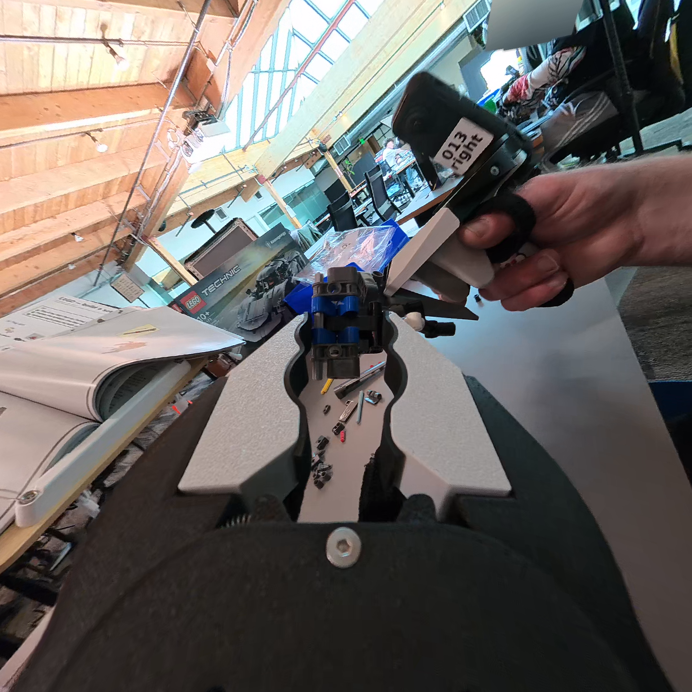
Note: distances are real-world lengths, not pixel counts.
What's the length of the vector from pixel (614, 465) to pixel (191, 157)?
approx. 17.2 ft
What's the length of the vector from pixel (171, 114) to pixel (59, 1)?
approx. 8.0 ft
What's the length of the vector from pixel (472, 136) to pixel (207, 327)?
approx. 1.4 ft
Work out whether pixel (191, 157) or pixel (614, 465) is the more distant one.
pixel (191, 157)
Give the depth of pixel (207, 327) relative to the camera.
approx. 1.6 ft
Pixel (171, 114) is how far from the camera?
approx. 14.2 ft
